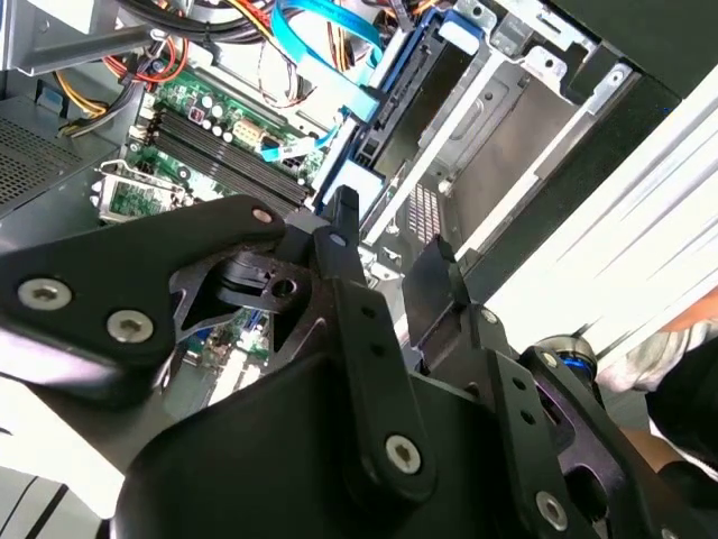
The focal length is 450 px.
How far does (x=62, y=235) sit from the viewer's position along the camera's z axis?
13.96 inches

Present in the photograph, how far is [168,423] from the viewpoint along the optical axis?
2.69 inches

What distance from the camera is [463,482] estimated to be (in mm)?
73

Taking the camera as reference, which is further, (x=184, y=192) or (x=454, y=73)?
(x=184, y=192)

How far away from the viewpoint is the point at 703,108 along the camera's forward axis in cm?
32.4

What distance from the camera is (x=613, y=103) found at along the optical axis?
171mm

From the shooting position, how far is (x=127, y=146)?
369 mm

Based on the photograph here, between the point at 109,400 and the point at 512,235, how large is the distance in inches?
7.02

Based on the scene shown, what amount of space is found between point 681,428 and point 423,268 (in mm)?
773

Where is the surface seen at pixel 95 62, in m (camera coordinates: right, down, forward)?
(-0.203, -0.159, 0.341)

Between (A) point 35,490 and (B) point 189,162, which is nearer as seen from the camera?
(B) point 189,162

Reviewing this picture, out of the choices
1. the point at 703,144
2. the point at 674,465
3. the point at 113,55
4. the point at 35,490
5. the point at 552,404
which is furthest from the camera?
the point at 35,490

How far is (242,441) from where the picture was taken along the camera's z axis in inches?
2.43

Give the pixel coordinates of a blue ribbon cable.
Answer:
[349,92]

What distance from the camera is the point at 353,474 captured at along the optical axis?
0.062 m

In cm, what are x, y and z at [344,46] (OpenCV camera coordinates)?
(-0.8, -14.2, 28.5)

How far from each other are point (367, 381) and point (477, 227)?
0.504 feet

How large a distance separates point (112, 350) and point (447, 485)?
55 millimetres
